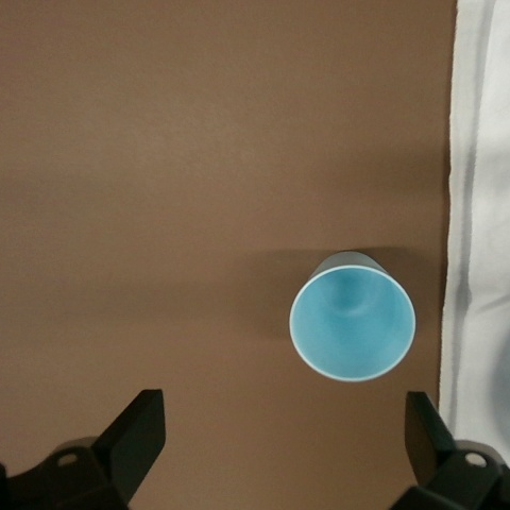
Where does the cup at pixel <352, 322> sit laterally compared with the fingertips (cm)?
Right 4.3 centimetres.

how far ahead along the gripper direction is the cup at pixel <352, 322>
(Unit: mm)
About 162 millimetres.

